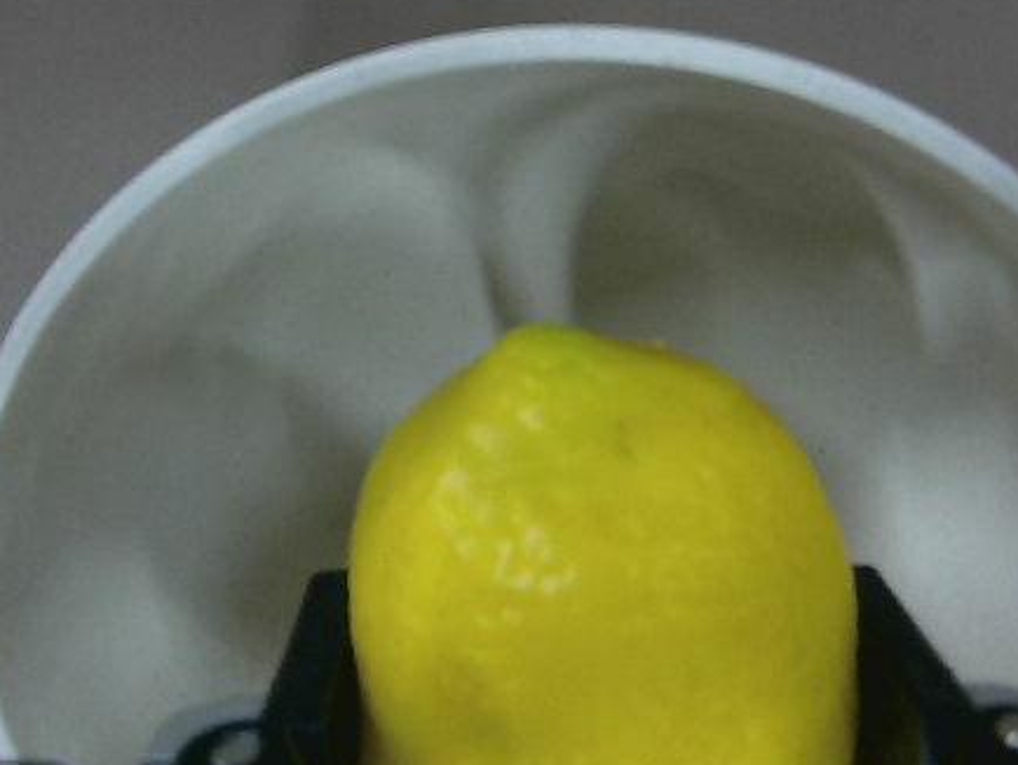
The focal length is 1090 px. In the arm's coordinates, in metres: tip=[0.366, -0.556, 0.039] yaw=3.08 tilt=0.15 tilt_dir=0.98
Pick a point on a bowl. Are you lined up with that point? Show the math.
Bowl: pixel (202, 378)
Spot straight below the gripper: (592, 623)
Error right in the picture: about -0.066 m
Error up in the picture: about 0.028 m
Picture right, in the arm's axes = (cos(yaw), sin(yaw)) = (cos(3.08), sin(3.08)) = (-0.998, 0.062)
Picture up, in the arm's axes = (-sin(yaw), cos(yaw)) = (-0.062, -0.998)
Move = error right * picture right + error up * picture up = -0.066 * (-0.998, 0.062) + 0.028 * (-0.062, -0.998) = (0.064, -0.032) m
Goal = tip + move = (0.366, -0.556) + (0.064, -0.032) = (0.430, -0.588) m
Distance to move = sqrt(0.064^2 + (-0.032)^2) = 0.072 m
Lined up (within 0.02 m)? 0.072 >= 0.02, so no
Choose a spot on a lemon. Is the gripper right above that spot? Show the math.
Lemon: pixel (603, 597)
Spot straight below the gripper: (592, 623)
Error right in the picture: about 0.002 m
Error up in the picture: about 0.022 m
Picture right, in the arm's axes = (cos(yaw), sin(yaw)) = (cos(3.08), sin(3.08)) = (-0.998, 0.062)
Picture up, in the arm's axes = (-sin(yaw), cos(yaw)) = (-0.062, -0.998)
Move = error right * picture right + error up * picture up = 0.002 * (-0.998, 0.062) + 0.022 * (-0.062, -0.998) = (-0.003, -0.022) m
Goal = tip + move = (0.366, -0.556) + (-0.003, -0.022) = (0.363, -0.578) m
Distance to move = sqrt((-0.003)^2 + (-0.022)^2) = 0.022 m
Lined up (within 0.02 m)? 0.022 >= 0.02, so no
